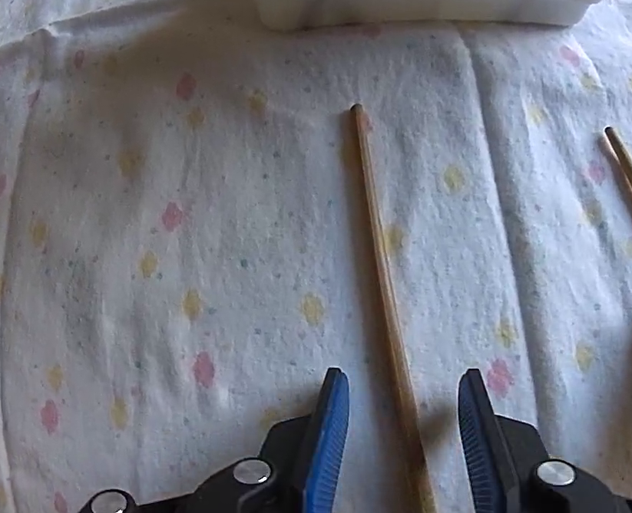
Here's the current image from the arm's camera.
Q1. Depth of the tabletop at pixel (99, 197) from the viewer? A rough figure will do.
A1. The camera is 0.15 m from the tabletop at pixel (99, 197).

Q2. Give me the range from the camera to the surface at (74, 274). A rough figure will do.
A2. Somewhere near 0.15 m.

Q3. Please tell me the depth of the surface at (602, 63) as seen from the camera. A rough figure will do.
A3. 0.15 m or so.

